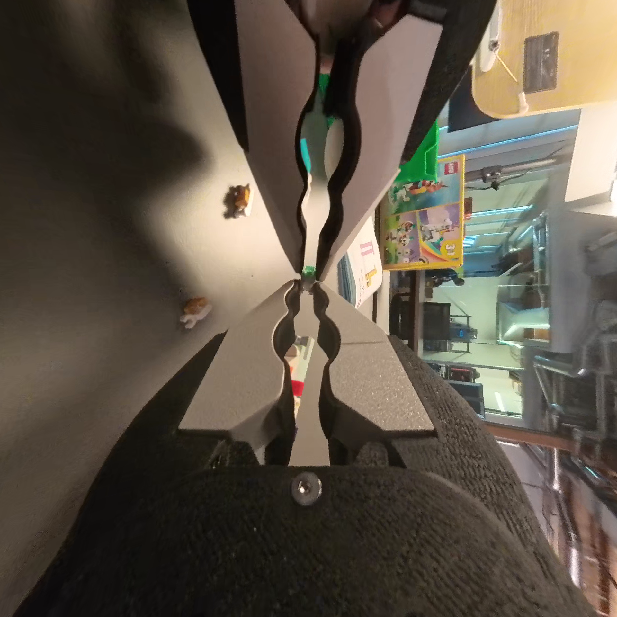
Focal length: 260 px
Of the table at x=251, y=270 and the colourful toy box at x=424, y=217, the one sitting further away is the colourful toy box.
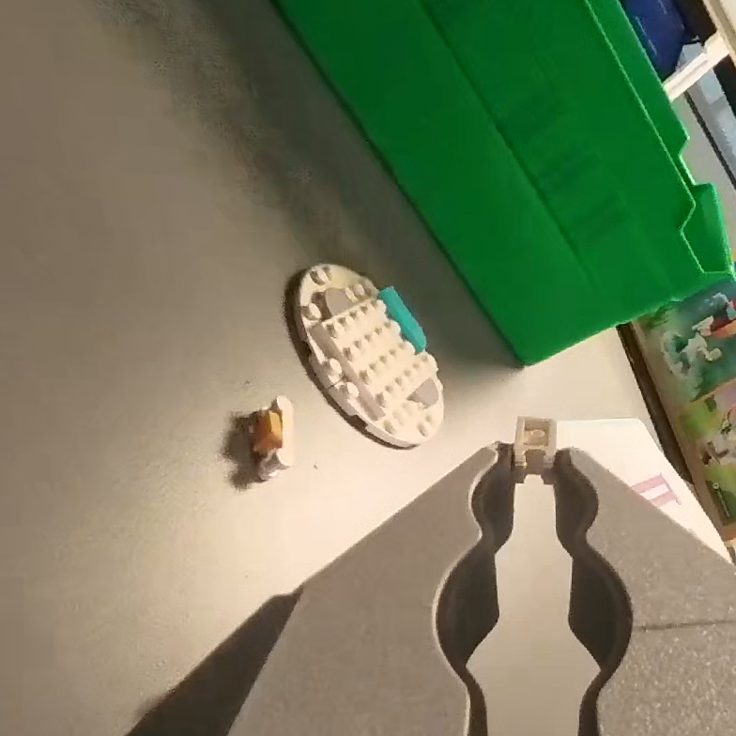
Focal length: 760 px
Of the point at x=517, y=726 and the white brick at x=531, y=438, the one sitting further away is the point at x=517, y=726.
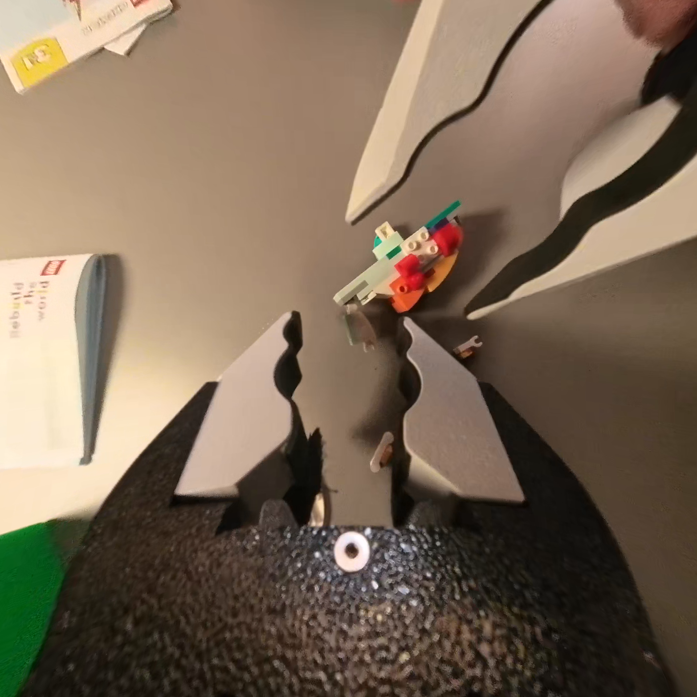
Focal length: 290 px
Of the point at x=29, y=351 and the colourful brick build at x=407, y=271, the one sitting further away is the point at x=29, y=351.
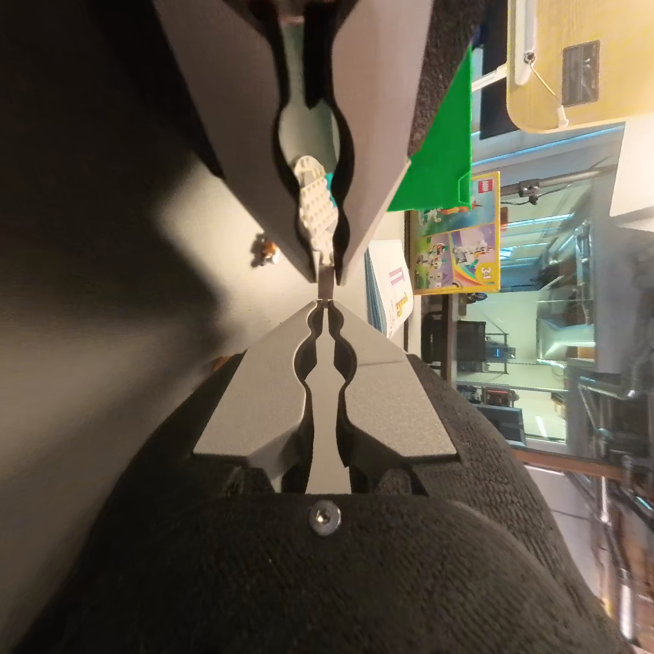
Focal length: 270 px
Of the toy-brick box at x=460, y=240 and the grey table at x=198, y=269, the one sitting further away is the toy-brick box.
